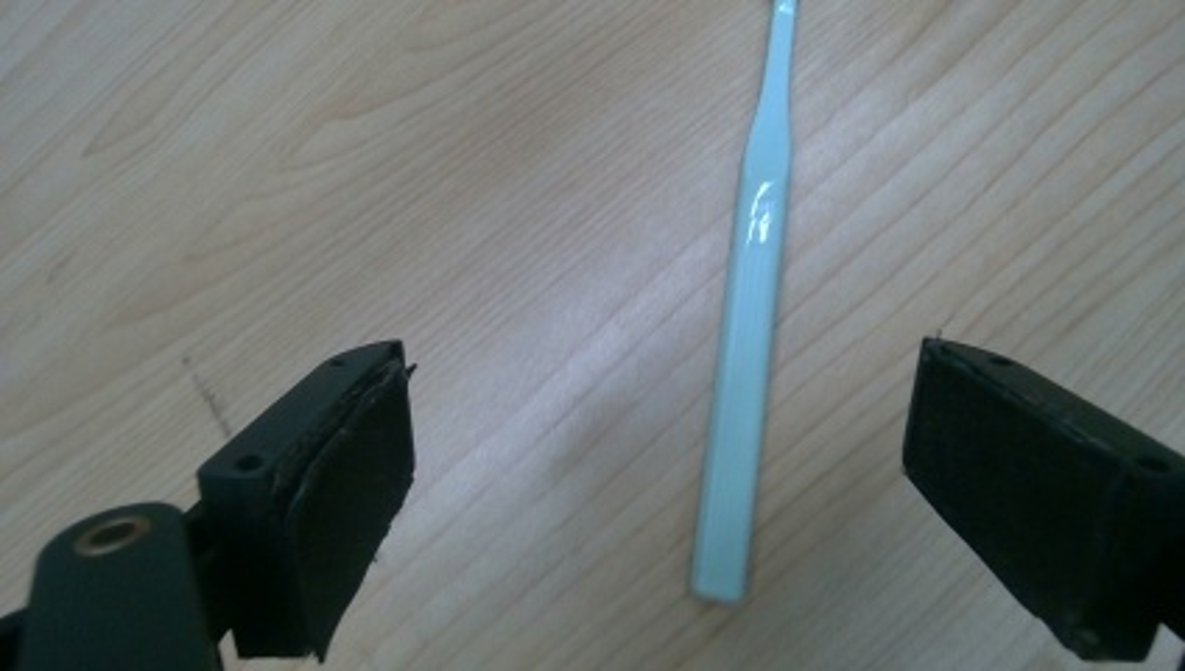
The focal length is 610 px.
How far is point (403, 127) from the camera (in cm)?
17.8
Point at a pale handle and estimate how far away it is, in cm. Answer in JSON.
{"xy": [750, 348], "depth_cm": 14.8}
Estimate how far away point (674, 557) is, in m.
0.150
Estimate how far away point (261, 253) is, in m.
0.182
